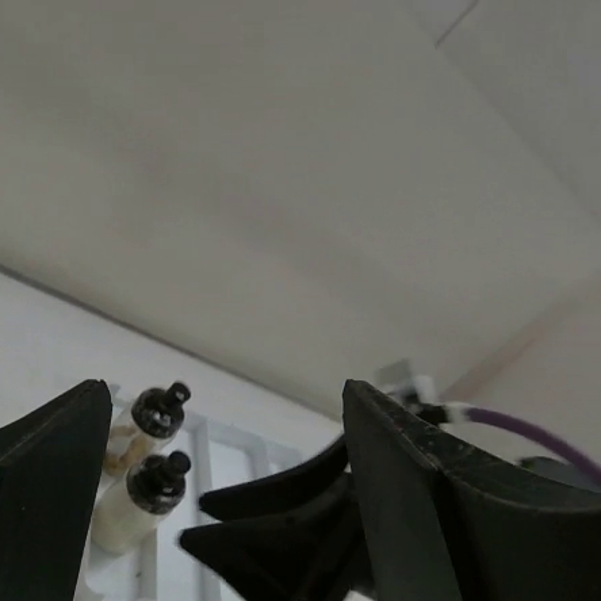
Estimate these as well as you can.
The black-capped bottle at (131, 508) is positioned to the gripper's left.
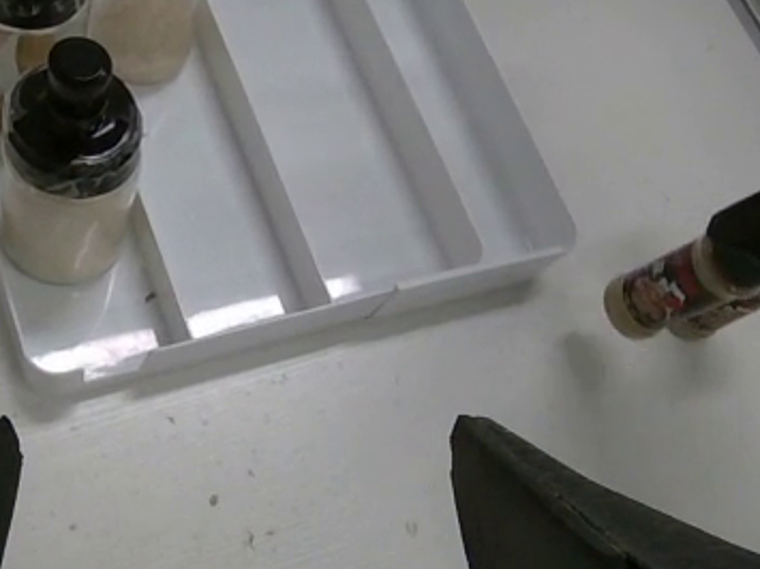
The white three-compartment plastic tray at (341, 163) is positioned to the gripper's right.
